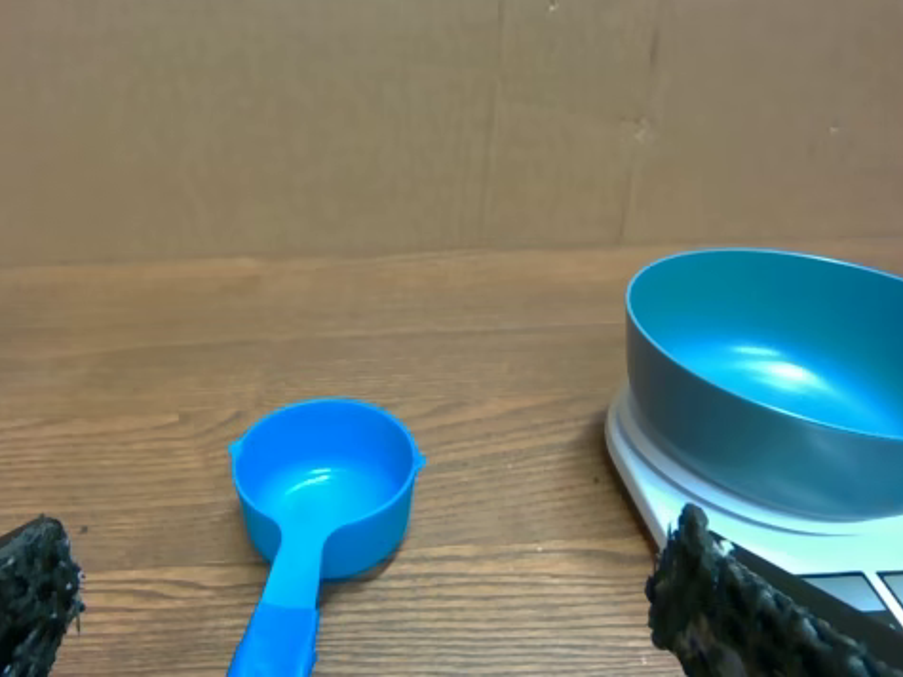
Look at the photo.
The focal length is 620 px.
**Question:** How far across, left or right, is the small blue scoop from the jaws? A rough figure will do. Tell me briefly.
**Answer:** Just about 27mm left.

**Question:** does the gripper need to shift right to line up with the scale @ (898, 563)
**Answer:** Yep.

**Question:** How far does the hand need to go straight ahead to be even with the scale? A rough figure will do. Tell me briefly.
**Answer:** 126mm ahead.

**Question:** After a 95mm push forward along its pointing axis, is the end effector still shy of the small blue scoop?
**Answer:** Yep.

**Question:** Report the scale's offset above or below the gripper's aim line in the gripper's frame. A rough figure will do. Tell me briefly.
**Answer:** Roughly 135mm down.

